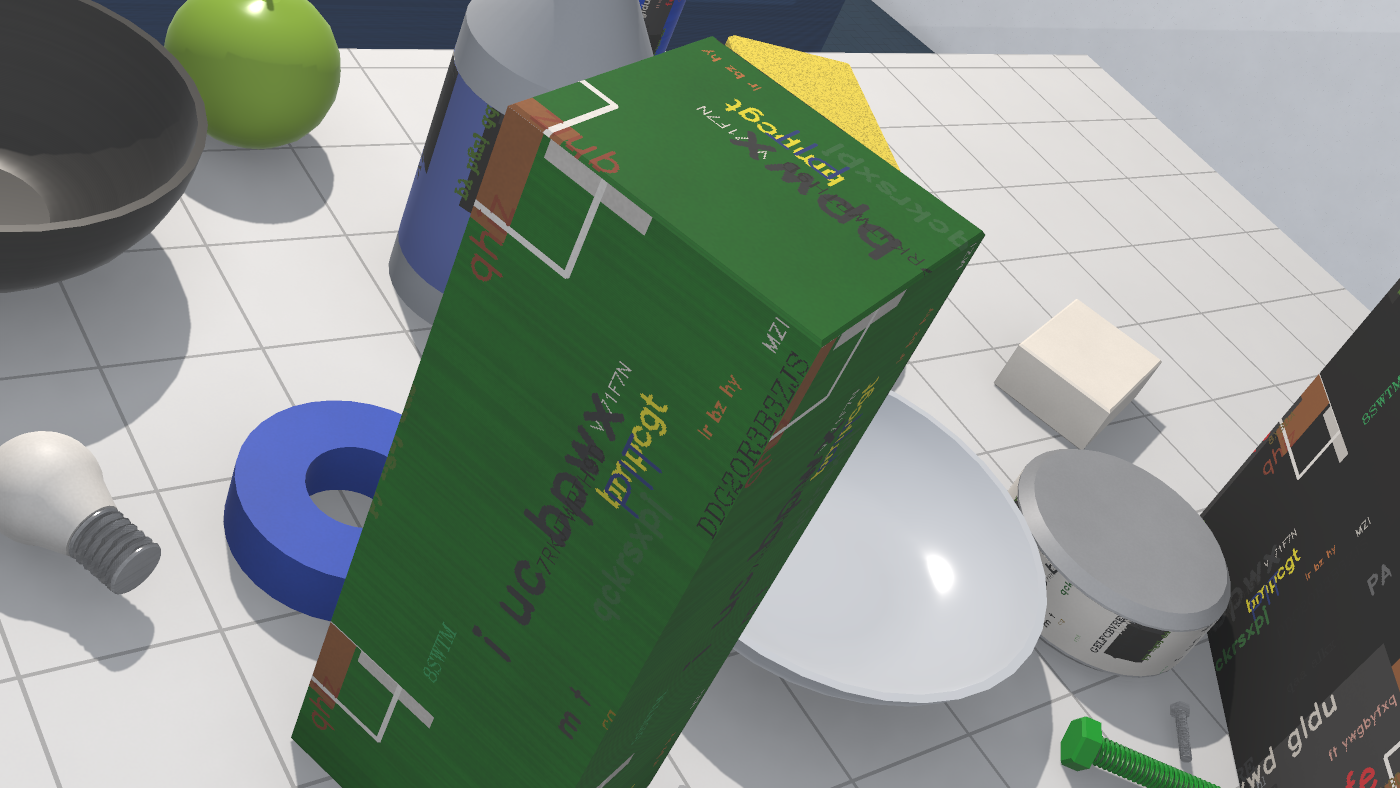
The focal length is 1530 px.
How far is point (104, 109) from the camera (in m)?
0.521
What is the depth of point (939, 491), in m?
0.549
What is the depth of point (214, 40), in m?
0.534
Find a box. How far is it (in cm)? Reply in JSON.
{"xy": [620, 425], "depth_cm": 29.1}
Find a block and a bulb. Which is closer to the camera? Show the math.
Block: pixel (1077, 373), depth ≈ 63.2 cm
Bulb: pixel (70, 509), depth ≈ 39.7 cm
Depths: 39.7 < 63.2
Closer to the camera: bulb
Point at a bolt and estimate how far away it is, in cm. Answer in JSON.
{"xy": [1182, 729], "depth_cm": 52.5}
